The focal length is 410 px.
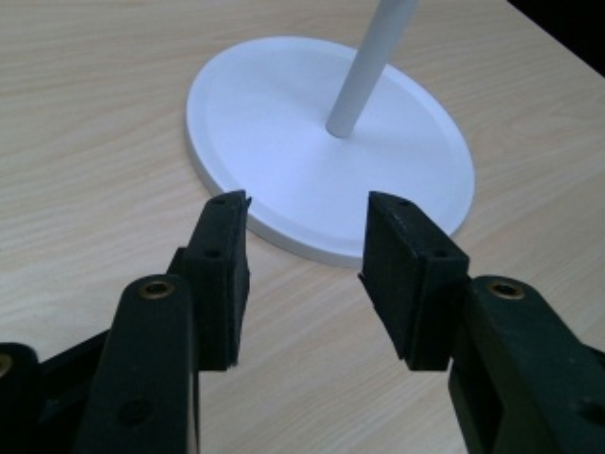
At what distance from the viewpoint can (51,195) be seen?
0.21 meters

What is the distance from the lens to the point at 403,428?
201 mm

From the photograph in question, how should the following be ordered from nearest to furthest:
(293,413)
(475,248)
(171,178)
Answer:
(293,413), (171,178), (475,248)

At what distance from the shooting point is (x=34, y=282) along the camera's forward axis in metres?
0.19

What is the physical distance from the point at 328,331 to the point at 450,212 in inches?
4.81

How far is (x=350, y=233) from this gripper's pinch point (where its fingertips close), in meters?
0.13

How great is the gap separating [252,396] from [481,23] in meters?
0.48

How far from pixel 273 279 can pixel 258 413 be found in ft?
0.23

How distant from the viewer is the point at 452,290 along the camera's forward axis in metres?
0.08

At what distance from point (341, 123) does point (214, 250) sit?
0.22 meters

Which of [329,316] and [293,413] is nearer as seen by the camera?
[293,413]

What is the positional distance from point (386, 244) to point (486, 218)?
0.23m

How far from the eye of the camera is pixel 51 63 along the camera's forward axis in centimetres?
26.7

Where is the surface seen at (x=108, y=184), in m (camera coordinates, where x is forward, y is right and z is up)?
(0.228, -0.111, 0.024)

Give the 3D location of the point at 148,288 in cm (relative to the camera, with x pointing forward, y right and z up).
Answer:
(7.4, -2.8, -1.1)

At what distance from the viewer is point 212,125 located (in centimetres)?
26.0

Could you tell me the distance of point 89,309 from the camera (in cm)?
18.8

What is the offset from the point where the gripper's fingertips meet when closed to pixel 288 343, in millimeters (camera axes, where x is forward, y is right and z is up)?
(95, -11, -57)

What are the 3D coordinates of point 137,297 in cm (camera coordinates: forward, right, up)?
(7.0, -2.9, -1.2)

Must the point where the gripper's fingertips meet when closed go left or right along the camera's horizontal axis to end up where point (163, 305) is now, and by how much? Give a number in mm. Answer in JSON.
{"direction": "left", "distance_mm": 27}

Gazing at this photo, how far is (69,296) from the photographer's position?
7.44 inches

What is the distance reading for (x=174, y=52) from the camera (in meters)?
0.31

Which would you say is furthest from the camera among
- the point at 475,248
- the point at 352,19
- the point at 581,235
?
the point at 352,19

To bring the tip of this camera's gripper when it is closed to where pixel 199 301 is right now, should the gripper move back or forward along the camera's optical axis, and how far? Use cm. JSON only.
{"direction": "back", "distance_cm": 3.2}

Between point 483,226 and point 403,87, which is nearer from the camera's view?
point 483,226

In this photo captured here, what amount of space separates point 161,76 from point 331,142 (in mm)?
131
